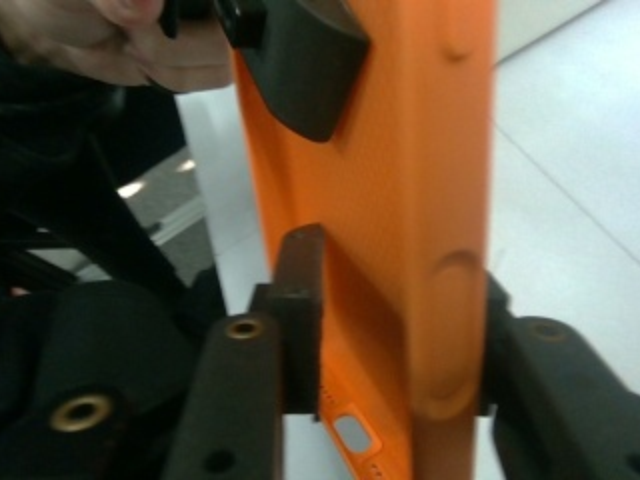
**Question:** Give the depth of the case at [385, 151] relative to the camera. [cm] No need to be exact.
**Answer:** 8 centimeters

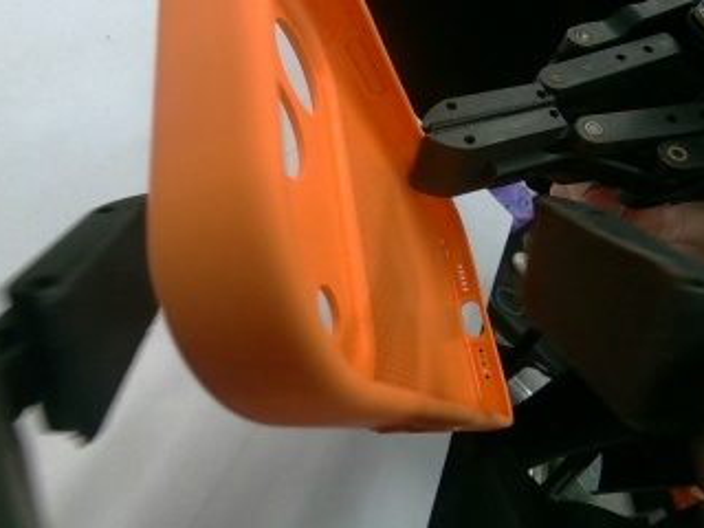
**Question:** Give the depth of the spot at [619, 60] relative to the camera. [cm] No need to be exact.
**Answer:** 15 centimeters

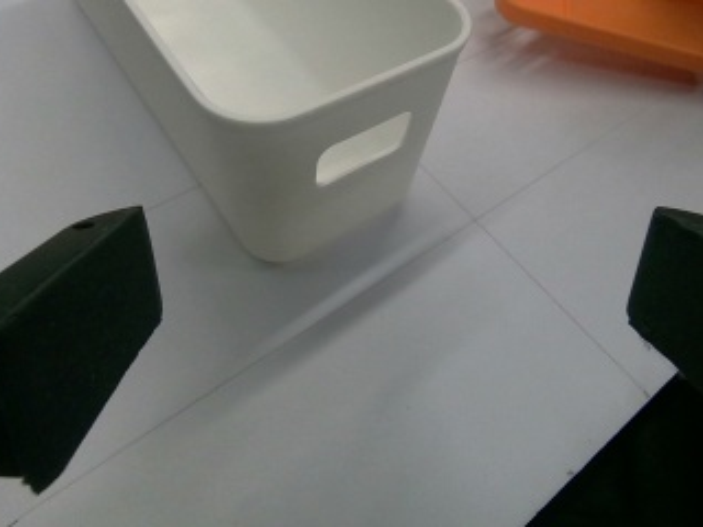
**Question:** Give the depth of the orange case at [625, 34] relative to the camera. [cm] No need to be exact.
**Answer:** 27 centimeters

